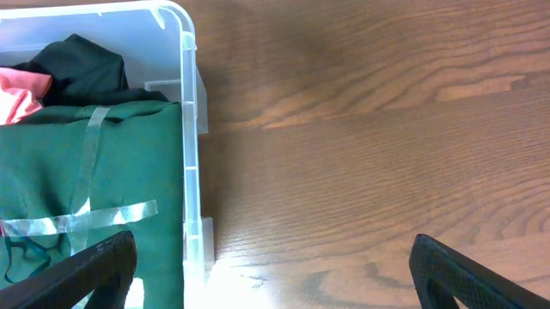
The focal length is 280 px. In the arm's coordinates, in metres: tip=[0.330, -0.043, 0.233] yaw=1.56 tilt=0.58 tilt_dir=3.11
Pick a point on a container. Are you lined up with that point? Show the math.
Container: pixel (190, 128)
Where the gripper would land: (271, 212)
Gap right in the image: about -0.062 m
Gap up in the image: about 0.071 m
Image right, in the arm's axes = (cos(yaw), sin(yaw)) = (cos(1.56), sin(1.56)) = (0.011, 1.000)
Image up, in the arm's axes = (-sin(yaw), cos(yaw)) = (-1.000, 0.011)
Move = gap right * image right + gap up * image up = -0.062 * (0.011, 1.000) + 0.071 * (-1.000, 0.011) = (-0.072, -0.061) m
New position = tip + move = (0.330, -0.043) + (-0.072, -0.061) = (0.258, -0.104) m
Distance to move = sqrt((-0.072)^2 + (-0.061)^2) = 0.094 m
Lined up (within 0.02 m)? 0.094 >= 0.02, so no
